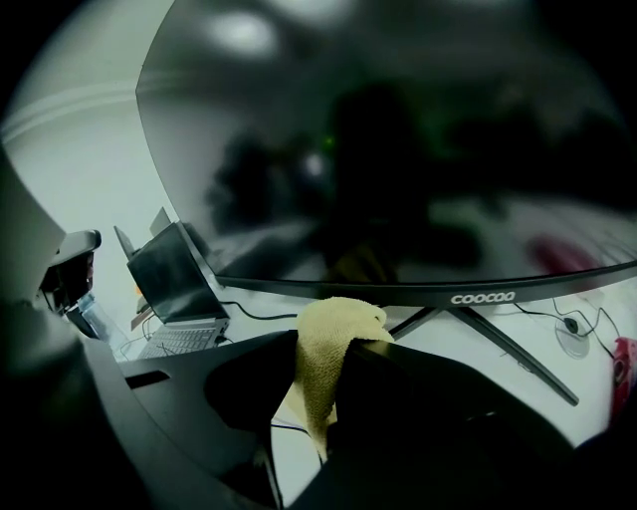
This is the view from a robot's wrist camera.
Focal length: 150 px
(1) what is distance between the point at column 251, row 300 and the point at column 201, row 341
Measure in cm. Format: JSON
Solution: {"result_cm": 14.3}
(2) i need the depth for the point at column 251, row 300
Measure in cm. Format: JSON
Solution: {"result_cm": 33.2}
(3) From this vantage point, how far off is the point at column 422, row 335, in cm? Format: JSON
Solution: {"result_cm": 15.4}
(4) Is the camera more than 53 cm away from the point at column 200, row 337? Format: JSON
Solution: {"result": false}
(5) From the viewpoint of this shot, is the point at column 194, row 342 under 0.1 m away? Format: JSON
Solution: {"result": false}
